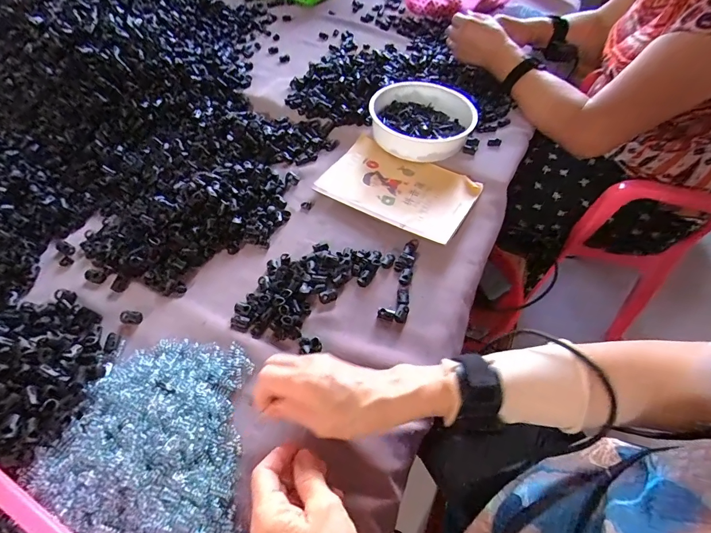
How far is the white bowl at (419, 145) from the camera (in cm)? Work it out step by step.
Edges: (371, 121), (478, 121)
True size ≈ 17.0 cm
Size in pixels = 478 - 371 = 107 px
Focal length ≈ 380 px
Distance = focal length * true size / size in pixels = 380 * 17.0 / 107 = 60.4 cm
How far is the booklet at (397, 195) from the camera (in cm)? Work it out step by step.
Edges: (334, 163), (465, 218)
True size ≈ 20.5 cm
Size in pixels = sqrt((465 - 334)^2 + (218 - 163)^2) = 142 px
Distance = focal length * true size / size in pixels = 380 * 20.5 / 142 = 54.9 cm
